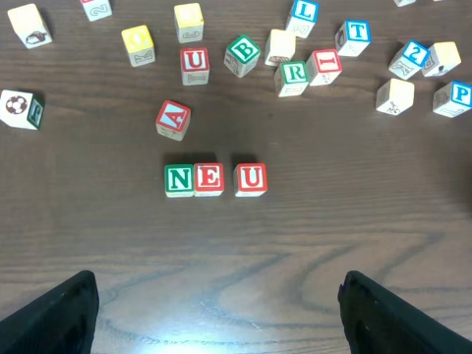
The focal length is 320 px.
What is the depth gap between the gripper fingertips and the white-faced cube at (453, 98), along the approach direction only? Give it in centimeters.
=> 31.6
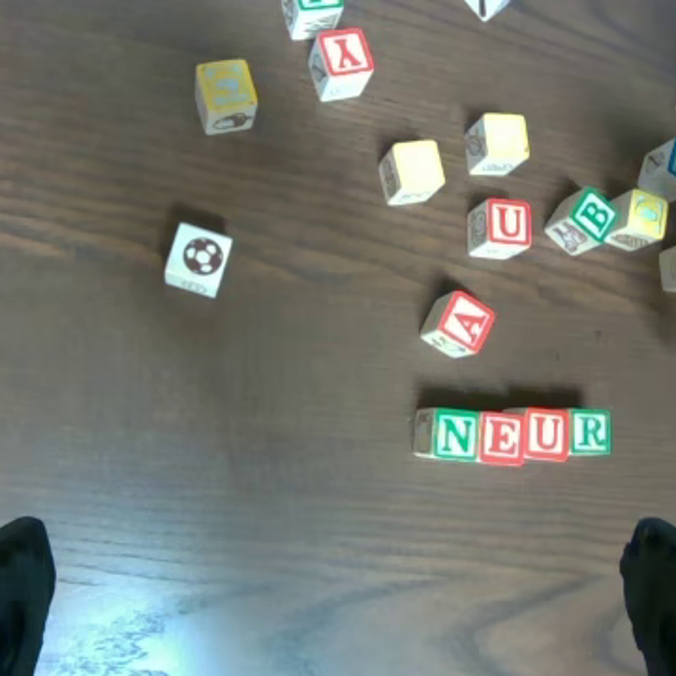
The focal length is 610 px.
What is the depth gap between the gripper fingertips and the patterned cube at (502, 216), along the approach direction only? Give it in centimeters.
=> 31.1
